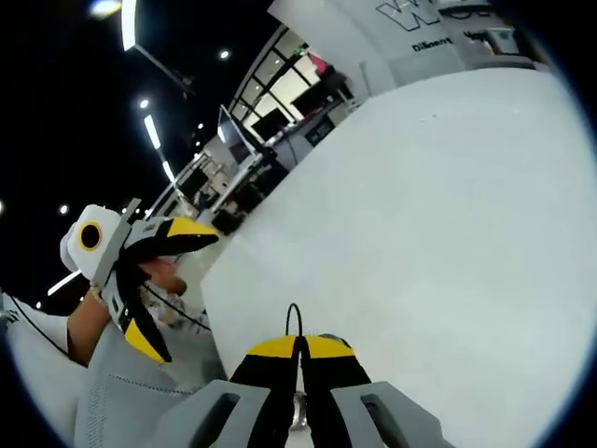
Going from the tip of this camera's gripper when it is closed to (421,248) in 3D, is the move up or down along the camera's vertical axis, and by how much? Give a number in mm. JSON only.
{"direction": "up", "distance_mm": 50}

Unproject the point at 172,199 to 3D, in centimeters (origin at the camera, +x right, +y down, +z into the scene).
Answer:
(-309.7, -88.5, 395.9)

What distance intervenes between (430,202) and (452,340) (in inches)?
5.94

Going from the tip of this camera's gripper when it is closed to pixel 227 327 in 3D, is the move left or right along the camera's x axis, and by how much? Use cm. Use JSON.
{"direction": "left", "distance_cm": 12.4}

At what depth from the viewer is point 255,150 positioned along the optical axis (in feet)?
2.027

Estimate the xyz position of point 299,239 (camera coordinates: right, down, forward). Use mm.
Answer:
(-2, 5, 319)

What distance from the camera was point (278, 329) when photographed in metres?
0.211

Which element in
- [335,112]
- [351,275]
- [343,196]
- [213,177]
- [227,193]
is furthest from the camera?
[213,177]

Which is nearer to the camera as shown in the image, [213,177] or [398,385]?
[398,385]

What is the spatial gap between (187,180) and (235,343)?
3.508 meters

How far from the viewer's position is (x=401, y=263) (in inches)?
6.57

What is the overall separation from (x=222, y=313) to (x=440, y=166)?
0.421 meters

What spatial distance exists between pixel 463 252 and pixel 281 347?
0.159m

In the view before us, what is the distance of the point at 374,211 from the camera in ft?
0.797

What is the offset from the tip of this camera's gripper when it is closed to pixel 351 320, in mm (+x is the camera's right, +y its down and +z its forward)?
(41, 14, 37)

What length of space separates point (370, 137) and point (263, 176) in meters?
2.406

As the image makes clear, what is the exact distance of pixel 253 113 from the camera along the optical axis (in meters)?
3.528

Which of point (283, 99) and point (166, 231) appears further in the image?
point (283, 99)

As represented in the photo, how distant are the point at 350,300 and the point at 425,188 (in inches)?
6.43

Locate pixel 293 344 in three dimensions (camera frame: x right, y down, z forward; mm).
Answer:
(-4, 53, 86)

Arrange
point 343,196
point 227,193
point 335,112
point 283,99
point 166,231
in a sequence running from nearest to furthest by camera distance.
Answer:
point 166,231, point 343,196, point 227,193, point 335,112, point 283,99

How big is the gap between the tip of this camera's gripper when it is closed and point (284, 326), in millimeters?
95

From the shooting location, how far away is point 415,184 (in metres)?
0.221

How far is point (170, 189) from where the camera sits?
12.837ft

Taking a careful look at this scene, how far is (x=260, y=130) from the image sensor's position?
7.468 feet

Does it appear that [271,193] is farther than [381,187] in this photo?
Yes

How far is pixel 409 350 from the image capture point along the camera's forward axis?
110 millimetres
